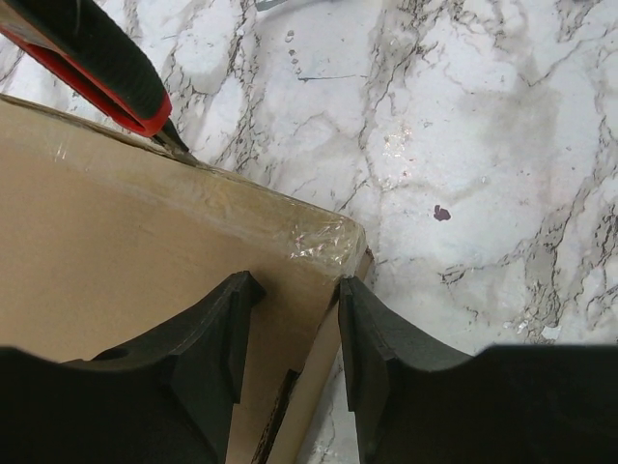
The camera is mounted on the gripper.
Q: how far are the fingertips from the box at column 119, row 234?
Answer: Around 3.3 inches
